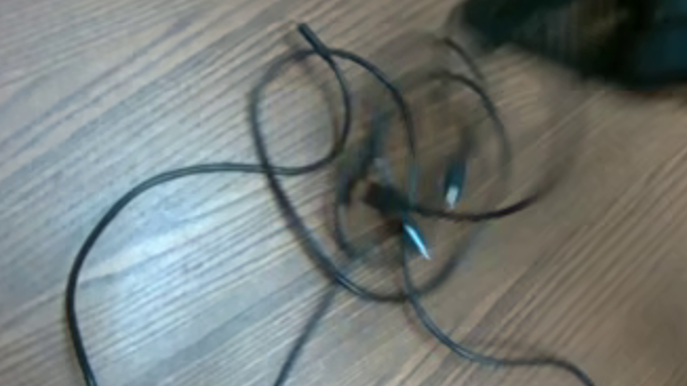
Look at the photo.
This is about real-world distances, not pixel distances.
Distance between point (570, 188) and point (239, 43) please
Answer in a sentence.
Measured in 3D, the distance from point (570, 188) to point (239, 43) is 11.4 inches.
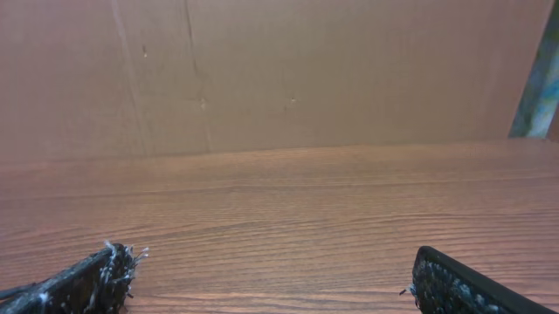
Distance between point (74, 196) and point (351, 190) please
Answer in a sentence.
Measured in 3D, the distance from point (74, 196) to point (351, 190) is 19.3 inches.
